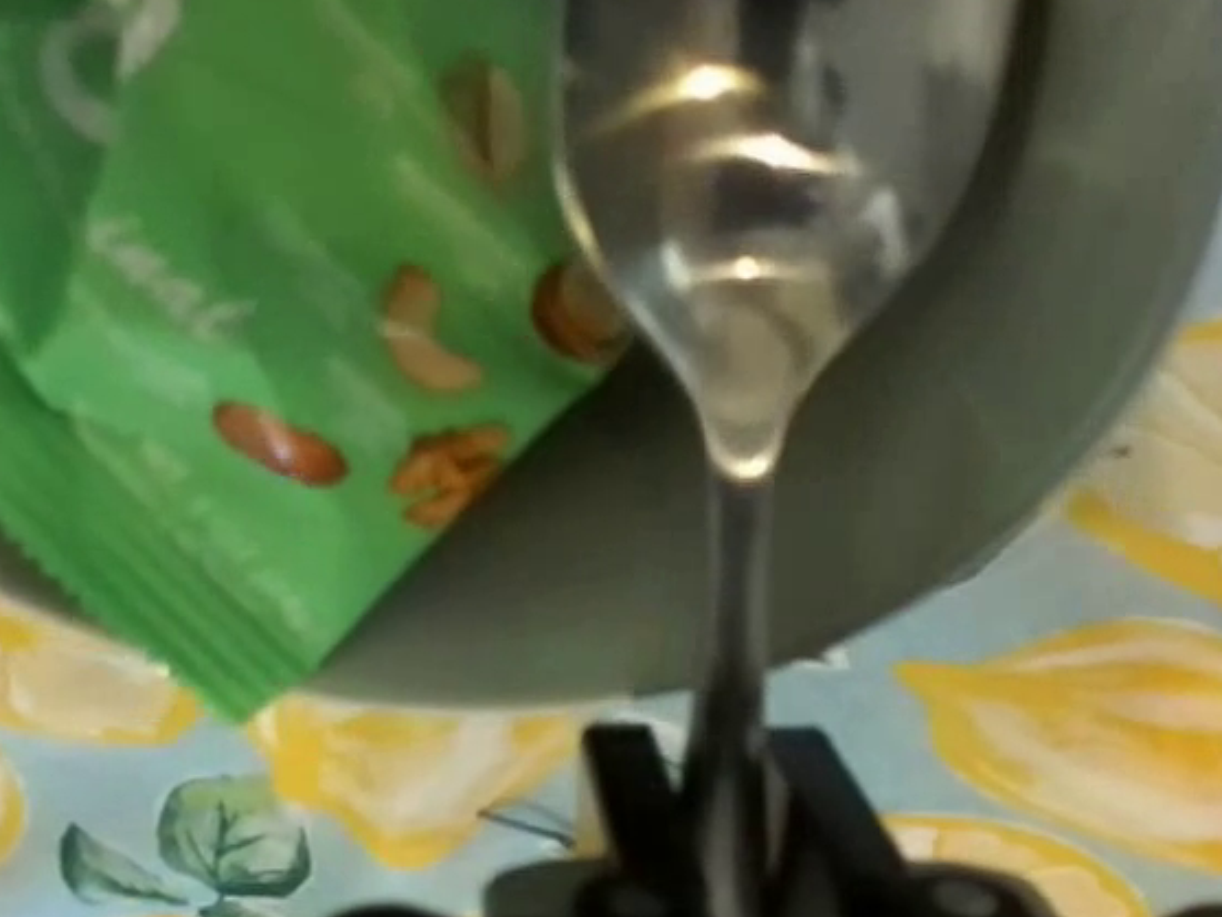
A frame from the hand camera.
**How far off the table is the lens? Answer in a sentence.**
The camera is 0.170 m above the table.

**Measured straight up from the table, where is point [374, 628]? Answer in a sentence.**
Point [374, 628] is 0.058 m above the table.

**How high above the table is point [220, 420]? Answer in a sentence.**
Point [220, 420] is 0.058 m above the table.

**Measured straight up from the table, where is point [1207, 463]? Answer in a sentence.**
Measured up from the table, point [1207, 463] is at 0.000 m.

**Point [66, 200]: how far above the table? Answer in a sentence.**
Measured up from the table, point [66, 200] is at 0.052 m.

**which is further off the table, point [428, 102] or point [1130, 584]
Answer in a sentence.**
The one that's higher is point [428, 102].

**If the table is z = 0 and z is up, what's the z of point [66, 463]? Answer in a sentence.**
Measured up from the table, point [66, 463] is at 0.062 m.

